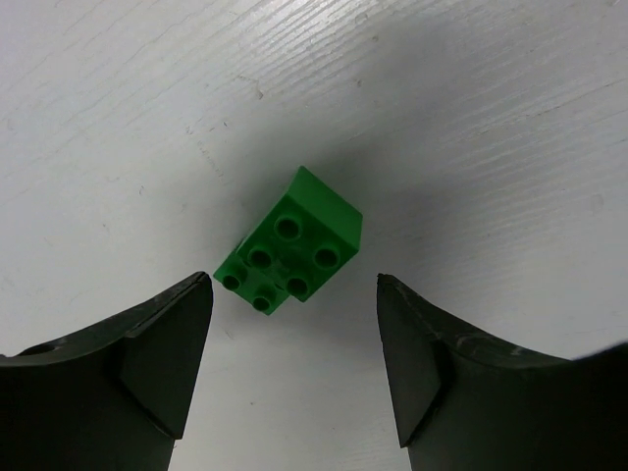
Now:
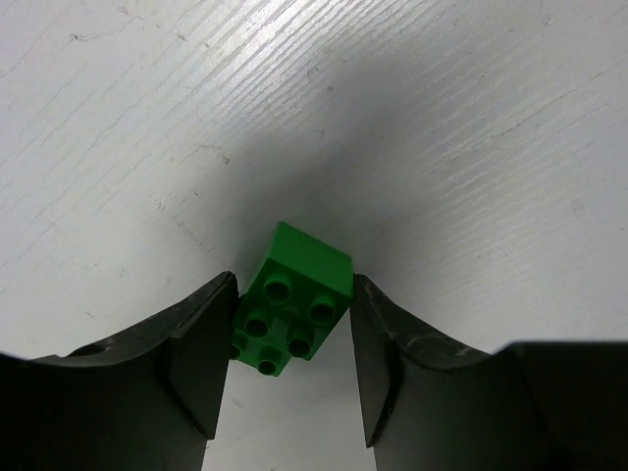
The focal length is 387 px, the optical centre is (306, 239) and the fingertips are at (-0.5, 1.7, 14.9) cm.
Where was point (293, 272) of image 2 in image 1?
[306, 213]
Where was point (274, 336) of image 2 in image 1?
[275, 272]
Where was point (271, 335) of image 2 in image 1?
[273, 269]
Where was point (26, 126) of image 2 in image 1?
[70, 26]
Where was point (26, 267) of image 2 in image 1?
[51, 169]
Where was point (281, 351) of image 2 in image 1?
[277, 291]
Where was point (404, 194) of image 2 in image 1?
[427, 160]
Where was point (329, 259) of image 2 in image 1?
[342, 210]
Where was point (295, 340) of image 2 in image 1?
[295, 279]
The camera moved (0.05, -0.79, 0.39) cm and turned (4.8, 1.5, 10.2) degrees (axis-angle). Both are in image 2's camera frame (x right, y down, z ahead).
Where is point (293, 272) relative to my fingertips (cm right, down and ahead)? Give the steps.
Same point in image 1: (306, 213)
Lens distortion: small
Corrected for the turn = (306, 213) rotated by (-4.8, -1.5, -10.2) degrees = (294, 247)
Parallax in y = 247 - 272 = -25 px
Pixels from centre = 247 - 239 = 8 px
Depth = (focal length * move down - pixels from centre * move ahead) / parallax = (387 * (-0.79) - 8 * 0.39) / (-25) = (-305.73 - 3.12) / (-25) = -308.85 / (-25) = 12.4 cm
Right of the camera = (x - centre x) * depth / focal length = (293 - 306) * 12.4 / 387 = -0.4 cm
Down from the camera = (y - centre y) * depth / focal length = (272 - 239) * 12.4 / 387 = 1.1 cm
Offset = (right, down, depth) - fingertips = (-0.4, 1.1, 12.4) - (-0.5, 1.7, 14.9) = (0.1, -0.6, -2.5) cm
Between the fingers? no
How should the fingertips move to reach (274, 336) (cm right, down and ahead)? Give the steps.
Same point in image 1: (275, 272)
Lens distortion: small
Corrected for the turn = (275, 272) rotated by (-4.8, -1.5, -10.2) degrees = (274, 311)
Parallax in y = 311 - 336 = -25 px
Pixels from centre = 311 - 239 = 72 px
Depth = (focal length * move down - pixels from centre * move ahead) / parallax = (387 * (-0.79) - 72 * 0.39) / (-25) = (-305.73 - 28.08) / (-25) = -333.81 / (-25) = 13.4 cm
Right of the camera = (x - centre x) * depth / focal length = (274 - 306) * 13.4 / 387 = -1.1 cm
Down from the camera = (y - centre y) * depth / focal length = (336 - 239) * 13.4 / 387 = 3.4 cm
Offset = (right, down, depth) - fingertips = (-1.1, 3.4, 13.4) - (-0.5, 1.7, 14.9) = (-0.6, 1.7, -1.5) cm
Between the fingers? yes
